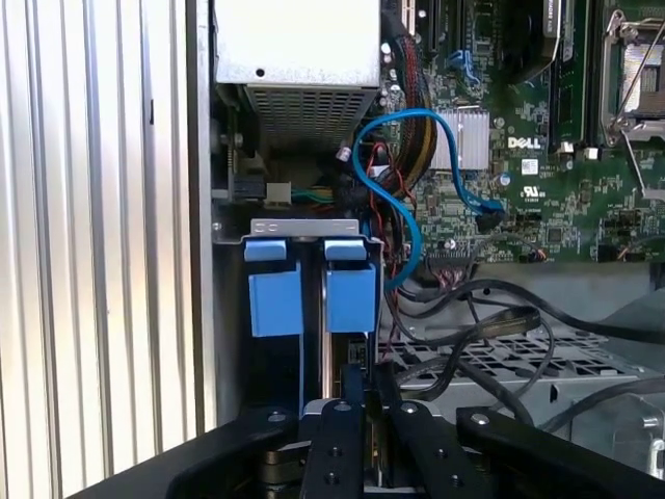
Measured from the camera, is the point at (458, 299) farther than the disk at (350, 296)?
Yes.
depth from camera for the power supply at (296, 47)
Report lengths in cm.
Roughly 15.2 centimeters.
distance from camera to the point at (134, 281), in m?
Depth: 0.308 meters.
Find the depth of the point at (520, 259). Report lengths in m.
It's roughly 0.318 meters from the lens.
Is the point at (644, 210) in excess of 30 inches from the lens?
No.
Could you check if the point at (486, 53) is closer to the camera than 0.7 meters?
Yes.
